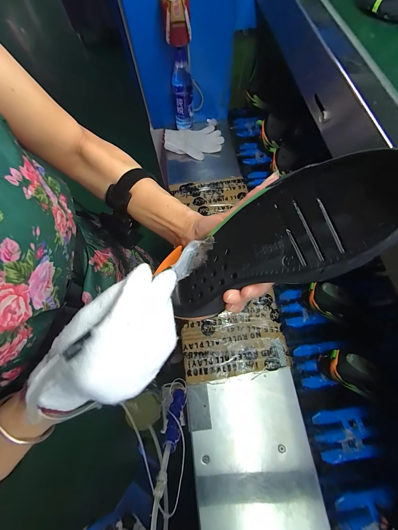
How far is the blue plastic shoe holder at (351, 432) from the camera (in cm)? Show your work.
Edge pixels: (314, 439), (376, 429)
True span ~ 13.4 cm
Span in pixels = sqrt((376 - 314)**2 + (439 - 429)**2) = 63 px
Focal length ~ 230 px
Distance from the camera = focal length * true span / span in pixels = 230 * 13.4 / 63 = 48.9 cm
